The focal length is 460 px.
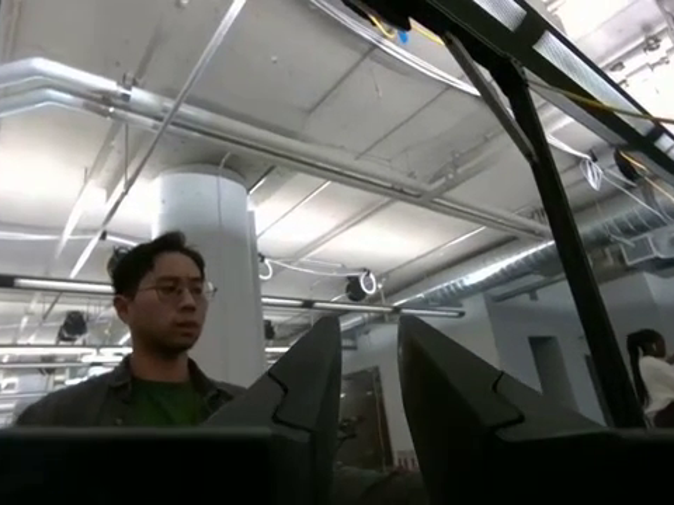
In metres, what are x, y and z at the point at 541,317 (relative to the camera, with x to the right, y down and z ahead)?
(2.615, 0.838, 5.818)

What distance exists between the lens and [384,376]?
5.73 meters

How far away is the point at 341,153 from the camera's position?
333.8 centimetres

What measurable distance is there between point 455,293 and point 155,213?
3772 millimetres

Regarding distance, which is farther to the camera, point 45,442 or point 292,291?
point 292,291

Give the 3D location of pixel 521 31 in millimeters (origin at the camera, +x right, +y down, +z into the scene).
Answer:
(620, -743, 1530)

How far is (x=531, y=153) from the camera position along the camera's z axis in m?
0.88

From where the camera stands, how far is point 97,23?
78.96 inches

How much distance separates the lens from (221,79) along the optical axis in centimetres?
258.5

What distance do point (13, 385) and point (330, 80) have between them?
4.84m

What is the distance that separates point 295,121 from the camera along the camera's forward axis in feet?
9.89

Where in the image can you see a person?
[169, 352]

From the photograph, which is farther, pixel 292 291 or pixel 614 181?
pixel 292 291

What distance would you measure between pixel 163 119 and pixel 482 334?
4.57 metres

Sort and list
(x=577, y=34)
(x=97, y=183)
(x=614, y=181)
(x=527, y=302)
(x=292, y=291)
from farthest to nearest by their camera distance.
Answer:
(x=527, y=302), (x=292, y=291), (x=614, y=181), (x=97, y=183), (x=577, y=34)

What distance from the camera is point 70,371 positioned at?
502.7 centimetres

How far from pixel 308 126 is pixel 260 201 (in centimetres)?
97.4

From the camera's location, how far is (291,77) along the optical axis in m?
2.69
